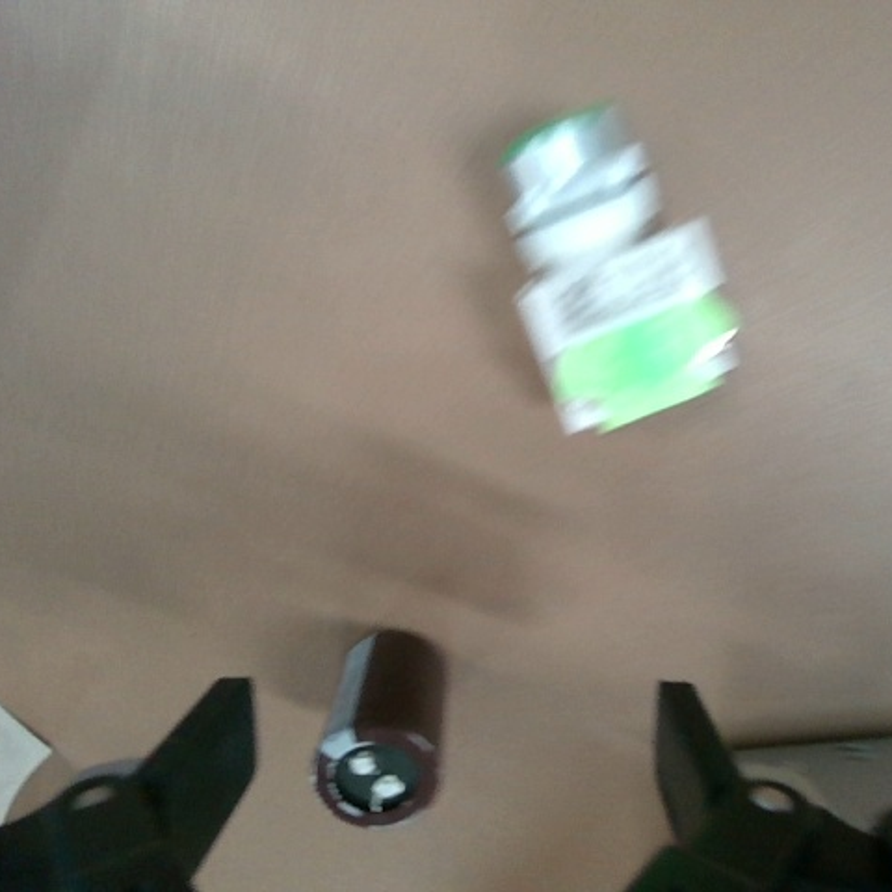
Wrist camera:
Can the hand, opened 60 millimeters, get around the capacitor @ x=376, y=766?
Yes

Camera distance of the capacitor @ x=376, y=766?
16.2 centimeters

